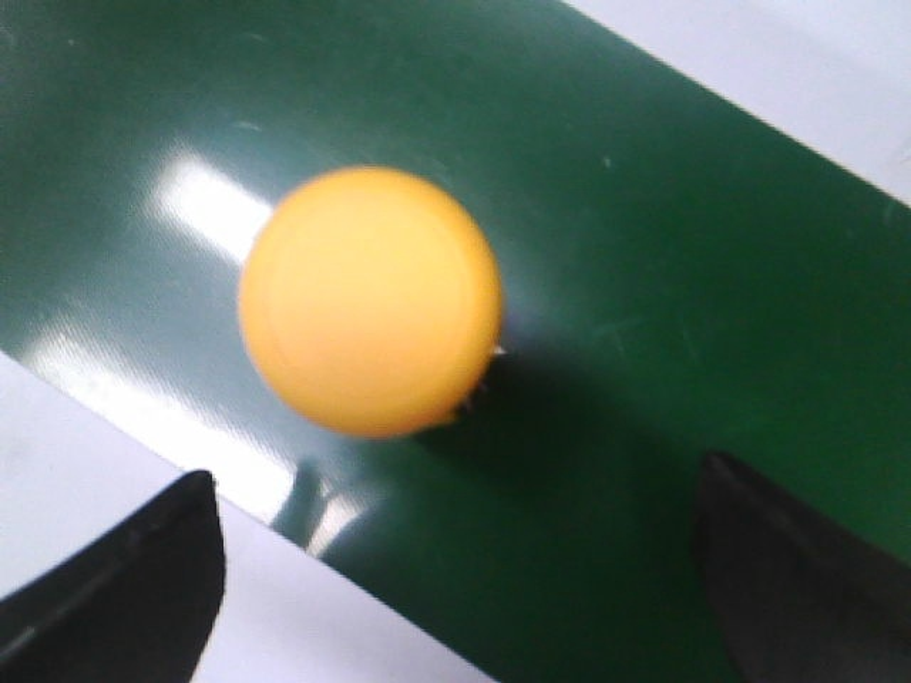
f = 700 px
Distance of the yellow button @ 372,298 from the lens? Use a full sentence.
From the lens, the yellow button @ 372,298 is about 8.3 cm away.
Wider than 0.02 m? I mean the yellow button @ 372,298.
Yes.
